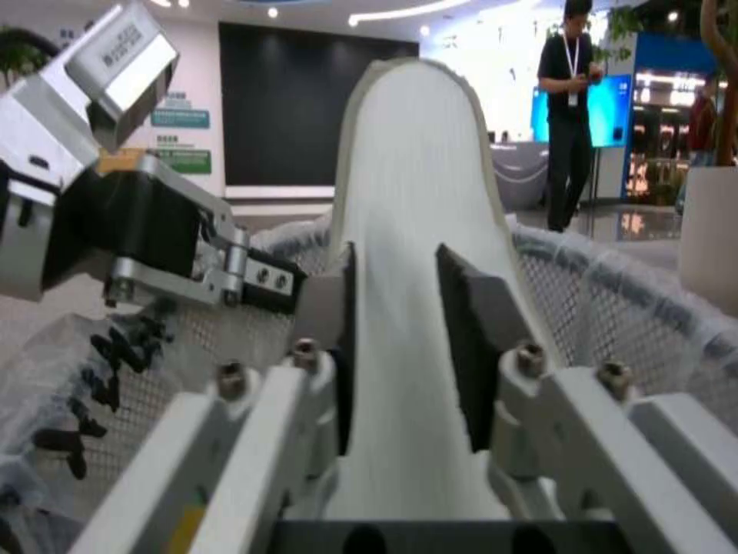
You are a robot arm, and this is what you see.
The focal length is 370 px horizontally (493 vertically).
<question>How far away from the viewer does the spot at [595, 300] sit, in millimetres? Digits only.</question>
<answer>173</answer>
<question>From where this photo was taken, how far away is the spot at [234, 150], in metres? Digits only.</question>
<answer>5.042</answer>
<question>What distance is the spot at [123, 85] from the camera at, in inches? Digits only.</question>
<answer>5.9</answer>
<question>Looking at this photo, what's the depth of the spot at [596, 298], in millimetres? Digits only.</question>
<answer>172</answer>
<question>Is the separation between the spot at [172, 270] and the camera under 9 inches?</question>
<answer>yes</answer>
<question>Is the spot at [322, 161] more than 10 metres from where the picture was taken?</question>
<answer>no</answer>
